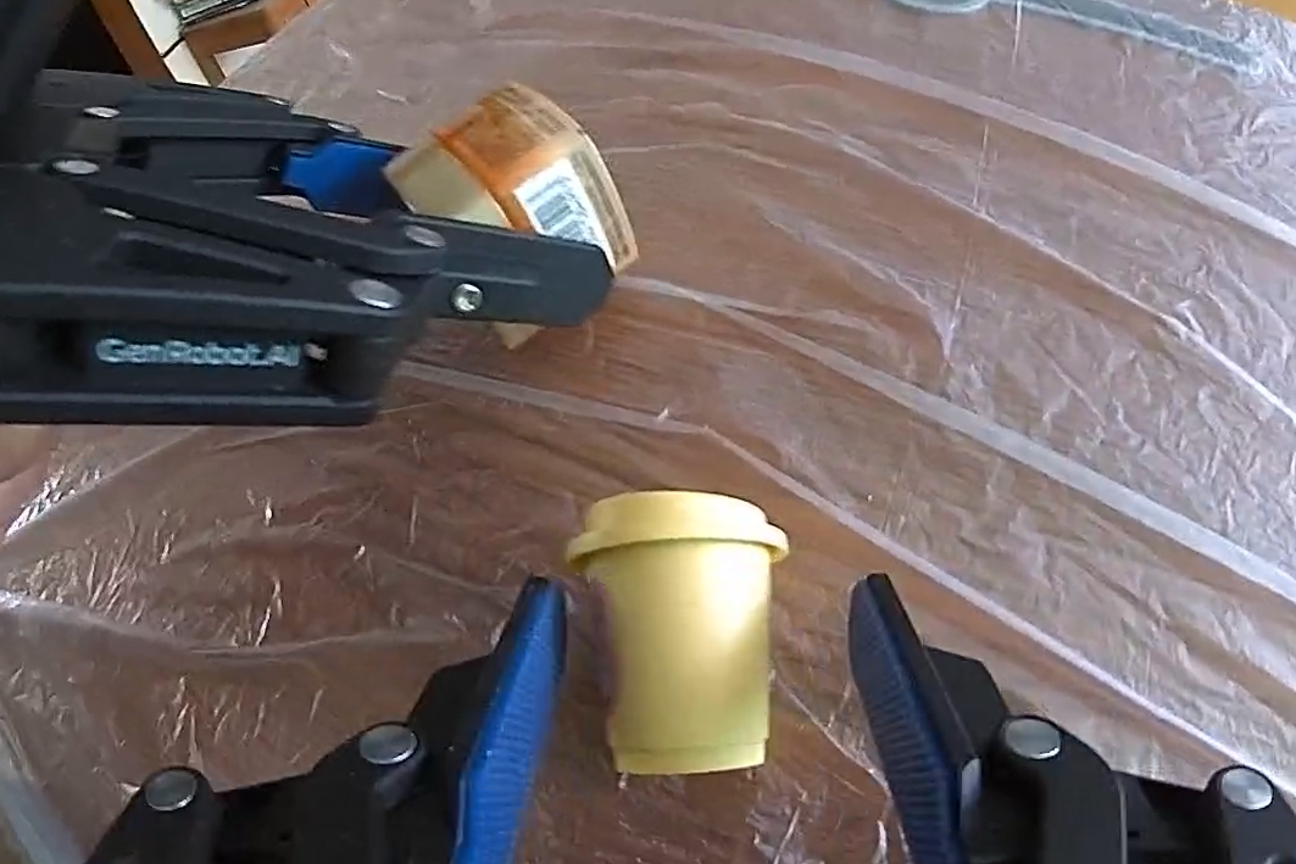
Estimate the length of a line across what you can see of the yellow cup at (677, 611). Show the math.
Physical size ≈ 4.3 cm
Opposite edges: (675, 488), (681, 775)
Size in the image = sqrt((681 - 675)^2 + (775 - 488)^2) = 287 px
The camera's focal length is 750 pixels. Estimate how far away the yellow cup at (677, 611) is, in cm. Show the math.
Depth = focal length * physical size / size in the image = 750 * 4.3 / 287 = 11.2 cm
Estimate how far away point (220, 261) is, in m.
0.080
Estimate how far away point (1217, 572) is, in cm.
12.5
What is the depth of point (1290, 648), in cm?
11.4
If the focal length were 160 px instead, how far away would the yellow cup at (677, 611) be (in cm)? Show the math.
Depth = focal length * physical size / size in the image = 160 * 4.3 / 287 = 2.4 cm
